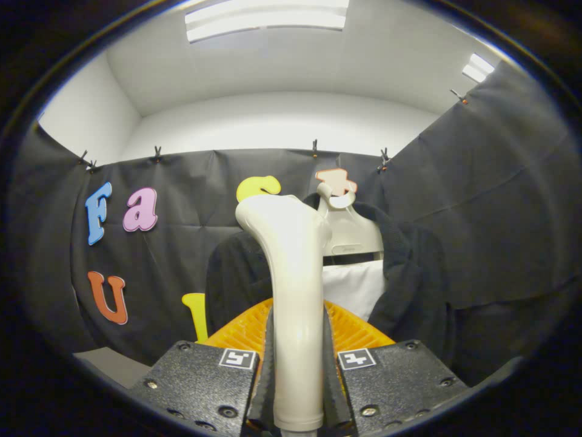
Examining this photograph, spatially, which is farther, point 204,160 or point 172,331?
point 204,160

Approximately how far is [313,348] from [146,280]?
0.783 meters

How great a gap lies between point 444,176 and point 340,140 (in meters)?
1.335

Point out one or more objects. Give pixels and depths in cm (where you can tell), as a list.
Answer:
- hanger (348, 233)
- steamer (294, 285): 11.6 cm
- dark jacket (418, 279): 22.3 cm

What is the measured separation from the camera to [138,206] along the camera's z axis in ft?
2.152

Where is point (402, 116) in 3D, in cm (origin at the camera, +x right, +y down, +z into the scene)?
(142.7, -155.9, 190.4)

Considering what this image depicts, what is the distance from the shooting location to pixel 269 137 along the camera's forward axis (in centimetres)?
161.3

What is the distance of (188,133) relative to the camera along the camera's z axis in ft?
5.313

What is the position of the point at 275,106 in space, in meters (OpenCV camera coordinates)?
(-0.186, -1.377, 1.766)

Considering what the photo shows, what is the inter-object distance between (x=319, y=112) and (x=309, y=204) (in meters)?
1.934

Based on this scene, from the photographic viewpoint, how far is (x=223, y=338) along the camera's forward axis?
0.261 feet

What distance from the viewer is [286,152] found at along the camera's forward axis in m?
0.887

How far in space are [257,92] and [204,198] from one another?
1939 mm

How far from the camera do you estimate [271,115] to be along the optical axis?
1716mm

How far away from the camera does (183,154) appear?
77.5cm

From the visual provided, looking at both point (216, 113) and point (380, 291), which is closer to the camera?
point (380, 291)

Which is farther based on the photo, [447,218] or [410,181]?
[410,181]

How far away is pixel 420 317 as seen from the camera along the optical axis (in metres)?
0.202
